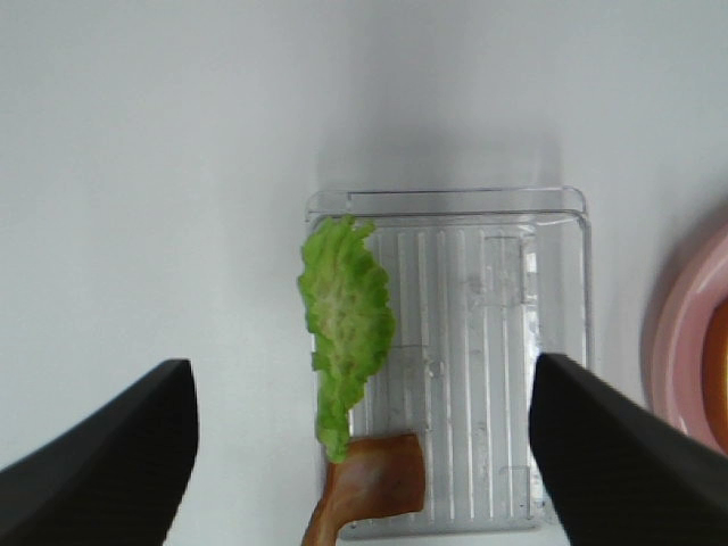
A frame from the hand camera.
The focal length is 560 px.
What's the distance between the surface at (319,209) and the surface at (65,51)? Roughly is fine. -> 0.16 m
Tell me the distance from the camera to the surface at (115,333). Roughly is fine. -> 0.30 m
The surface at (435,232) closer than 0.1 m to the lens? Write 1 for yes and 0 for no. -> 0
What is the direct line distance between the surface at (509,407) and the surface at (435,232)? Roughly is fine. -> 0.11 m
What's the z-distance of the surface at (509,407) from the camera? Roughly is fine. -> 0.32 m
